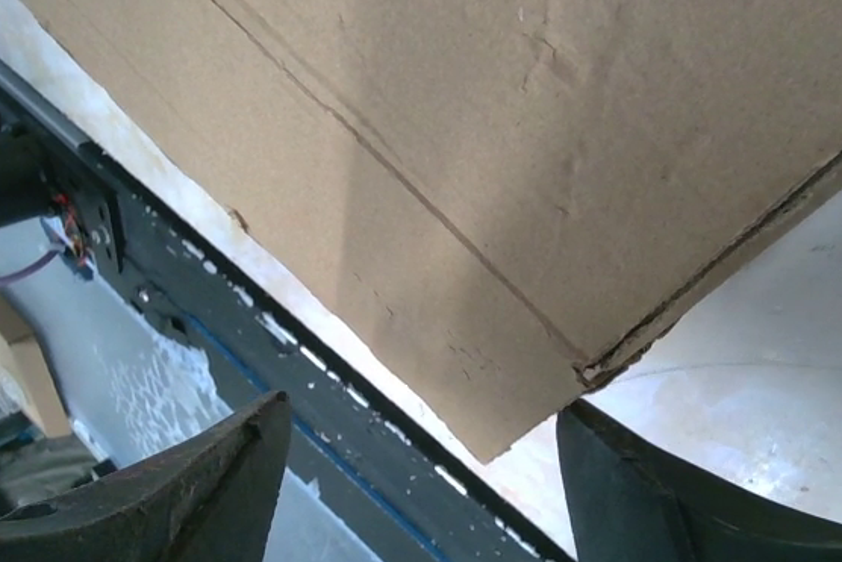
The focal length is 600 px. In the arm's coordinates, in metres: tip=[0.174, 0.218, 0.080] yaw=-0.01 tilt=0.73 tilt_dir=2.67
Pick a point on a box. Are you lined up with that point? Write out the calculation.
Box: at (508, 161)
Going straight down, the gripper lands at: (429, 399)
Gap right in the picture ≈ 0.017 m
Gap up in the picture ≈ 0.065 m
Picture right, in the arm's axes = (cos(yaw), sin(yaw)) = (cos(-0.01), sin(-0.01)) = (1.000, -0.010)
Picture up, in the arm's axes = (-sin(yaw), cos(yaw)) = (0.010, 1.000)
Move = gap right × picture right + gap up × picture up = 0.017 × (1.000, -0.010) + 0.065 × (0.010, 1.000) = (0.018, 0.065) m
New position = tip + move = (0.174, 0.218) + (0.018, 0.065) = (0.192, 0.283) m
Length of the move = √(0.018² + 0.065²) = 0.067 m
Lined up (within 0.02 m)? 0.067 ≥ 0.02, so no
